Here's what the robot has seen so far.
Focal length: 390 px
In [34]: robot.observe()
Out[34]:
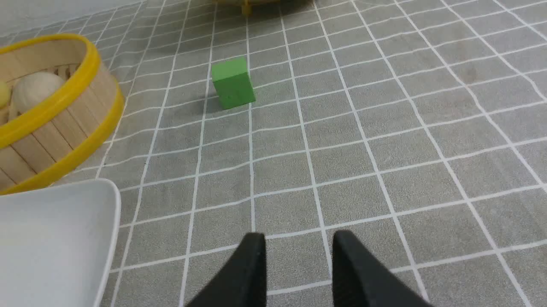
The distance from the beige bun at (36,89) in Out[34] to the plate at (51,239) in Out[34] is 0.178 m.
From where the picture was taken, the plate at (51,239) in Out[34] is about 0.303 m away.
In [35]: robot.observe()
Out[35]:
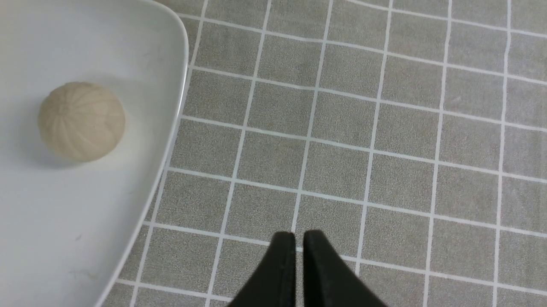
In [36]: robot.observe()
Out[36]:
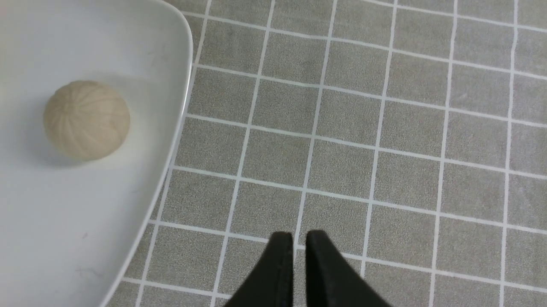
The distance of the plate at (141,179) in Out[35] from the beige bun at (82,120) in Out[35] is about 0.053 m.
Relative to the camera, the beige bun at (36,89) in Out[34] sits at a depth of 0.397 m.
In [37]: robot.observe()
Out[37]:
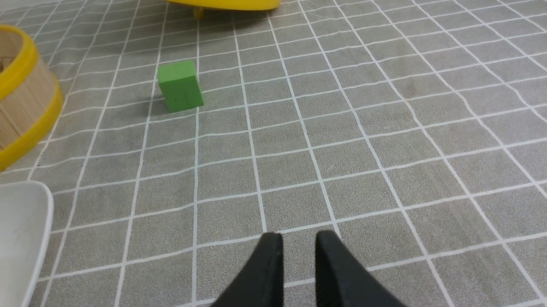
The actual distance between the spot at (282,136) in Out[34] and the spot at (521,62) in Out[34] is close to 0.230 m.
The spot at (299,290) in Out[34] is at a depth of 0.238 m.
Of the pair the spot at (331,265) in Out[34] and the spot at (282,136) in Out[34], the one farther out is the spot at (282,136) in Out[34].
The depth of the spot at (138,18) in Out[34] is 0.670 m.
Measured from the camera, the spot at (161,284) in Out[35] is 0.264 m away.
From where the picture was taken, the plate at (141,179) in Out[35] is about 0.269 m away.
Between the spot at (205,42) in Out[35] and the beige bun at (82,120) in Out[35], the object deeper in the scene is the spot at (205,42) in Out[35].
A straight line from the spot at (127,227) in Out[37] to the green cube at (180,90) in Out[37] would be 0.153 m long.
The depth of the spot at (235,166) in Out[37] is 0.322 m.
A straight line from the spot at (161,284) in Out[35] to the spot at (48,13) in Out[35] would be 0.218 m long.
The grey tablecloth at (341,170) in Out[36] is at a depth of 0.286 m.
